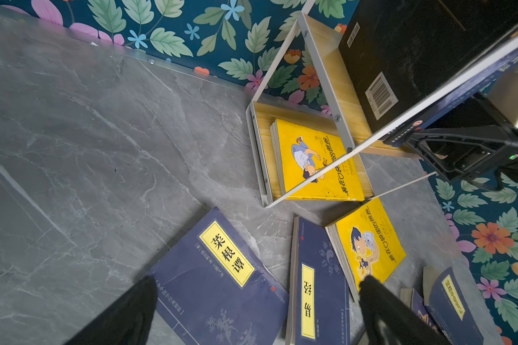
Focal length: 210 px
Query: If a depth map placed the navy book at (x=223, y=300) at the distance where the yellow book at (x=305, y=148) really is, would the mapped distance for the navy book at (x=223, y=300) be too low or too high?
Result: too high
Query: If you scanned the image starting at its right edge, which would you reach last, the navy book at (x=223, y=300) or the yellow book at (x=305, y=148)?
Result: the navy book
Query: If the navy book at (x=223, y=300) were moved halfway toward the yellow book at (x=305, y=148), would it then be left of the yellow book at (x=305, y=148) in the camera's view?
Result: yes
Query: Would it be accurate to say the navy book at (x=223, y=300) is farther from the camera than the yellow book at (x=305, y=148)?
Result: no
